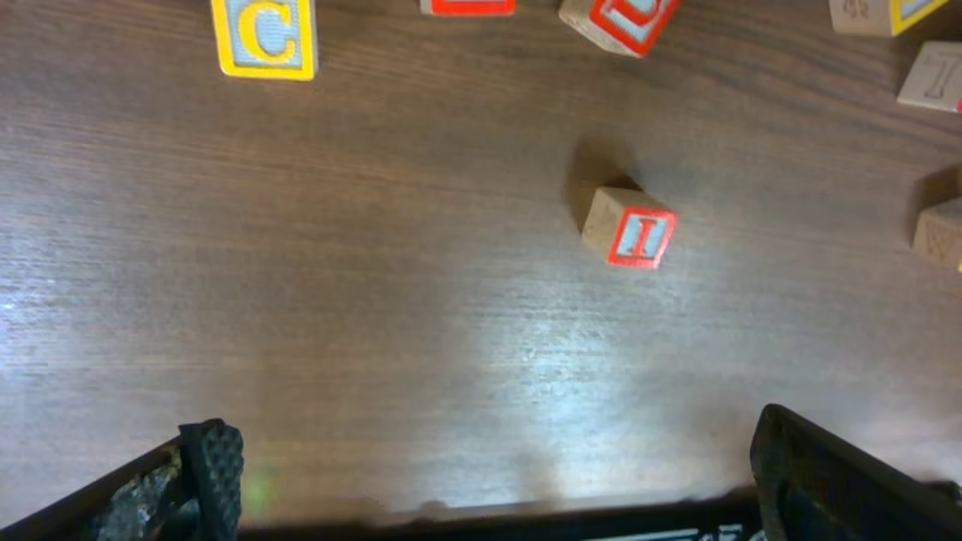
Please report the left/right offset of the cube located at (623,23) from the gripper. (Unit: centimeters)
Right 5.4 cm.
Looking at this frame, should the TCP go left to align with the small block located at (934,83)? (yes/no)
No.
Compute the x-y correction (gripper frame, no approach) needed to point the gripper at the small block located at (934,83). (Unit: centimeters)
Right 23.1 cm and up 5.0 cm.
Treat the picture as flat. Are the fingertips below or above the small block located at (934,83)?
Below.
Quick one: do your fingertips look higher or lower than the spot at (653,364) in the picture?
Lower.
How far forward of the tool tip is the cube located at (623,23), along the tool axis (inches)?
5.3 in.
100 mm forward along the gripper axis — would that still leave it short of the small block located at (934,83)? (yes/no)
Yes.
